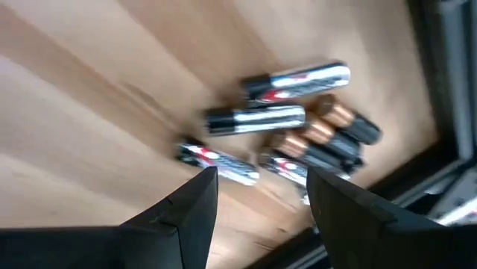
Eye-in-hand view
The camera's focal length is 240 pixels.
Moving the Duracell battery at (355, 125) which way, right or left, would make it less off-centre in the picture?

left

If the image were mirrored left to right before planning, on which side, right or left, would the Duracell battery at (355, 125) appear?

left

